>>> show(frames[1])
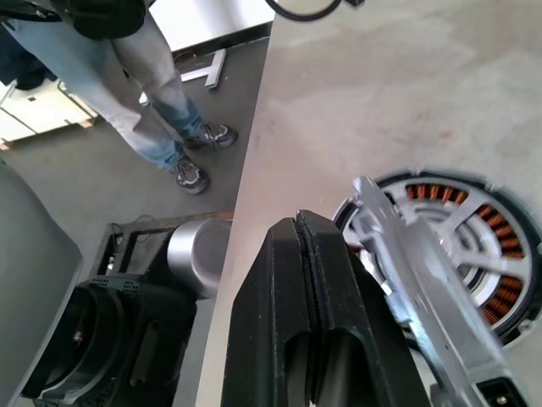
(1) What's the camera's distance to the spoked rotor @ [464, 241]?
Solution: 16 centimeters.
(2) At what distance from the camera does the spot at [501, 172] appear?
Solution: 19 centimeters.
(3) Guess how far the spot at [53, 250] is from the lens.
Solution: 21 centimeters.
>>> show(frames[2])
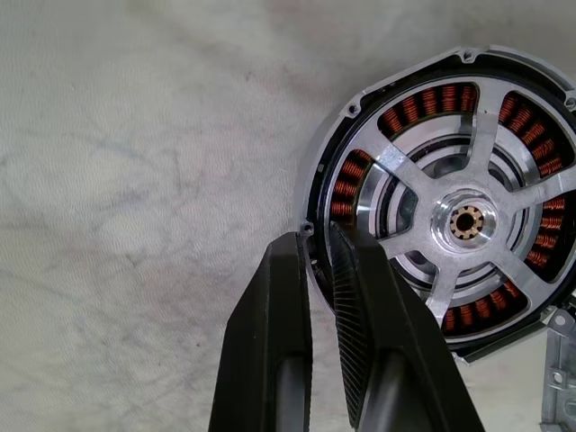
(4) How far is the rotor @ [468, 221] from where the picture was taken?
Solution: 11 centimeters.
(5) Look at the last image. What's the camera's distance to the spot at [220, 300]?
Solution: 14 centimeters.
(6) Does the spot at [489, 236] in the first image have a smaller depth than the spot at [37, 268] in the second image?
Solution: No.
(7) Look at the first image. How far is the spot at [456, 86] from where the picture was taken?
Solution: 23 centimeters.
